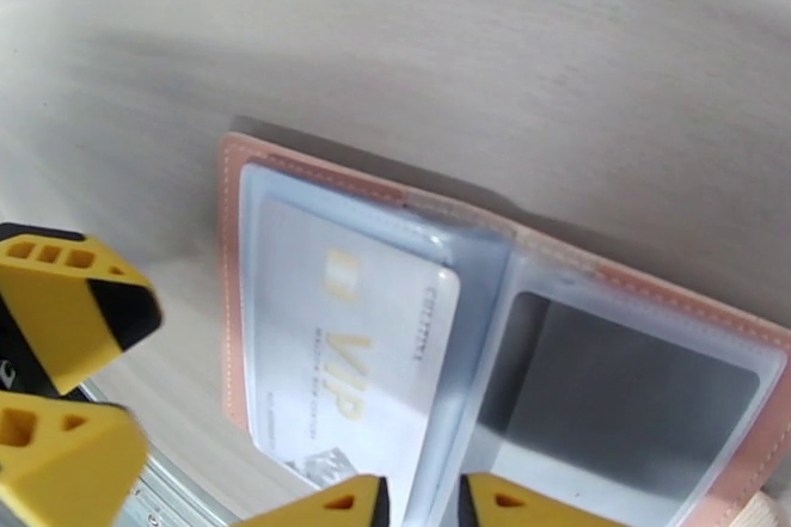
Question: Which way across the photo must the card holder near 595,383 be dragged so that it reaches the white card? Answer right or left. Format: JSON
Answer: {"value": "left"}

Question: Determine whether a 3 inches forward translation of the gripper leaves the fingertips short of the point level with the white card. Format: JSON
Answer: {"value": false}

